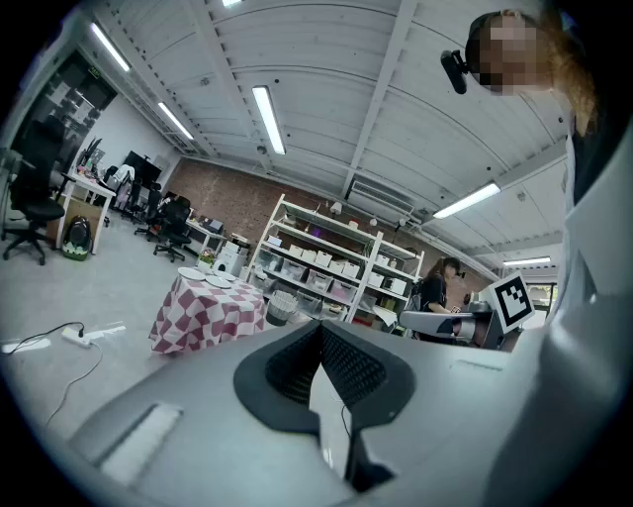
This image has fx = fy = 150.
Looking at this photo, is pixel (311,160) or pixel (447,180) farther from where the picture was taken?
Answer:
pixel (311,160)
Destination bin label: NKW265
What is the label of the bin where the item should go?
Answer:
NKW265
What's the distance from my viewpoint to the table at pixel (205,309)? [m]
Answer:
0.54
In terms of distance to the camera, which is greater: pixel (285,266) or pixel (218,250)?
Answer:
pixel (218,250)
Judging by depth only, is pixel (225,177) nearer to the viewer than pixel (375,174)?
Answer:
No
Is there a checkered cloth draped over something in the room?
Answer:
Yes, a red and white checkered cloth is draped over a table.
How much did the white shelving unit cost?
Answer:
Can't tell from the photo.
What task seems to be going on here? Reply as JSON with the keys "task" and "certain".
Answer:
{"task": "unclear; the gripper is not visibly handling any object", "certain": false}
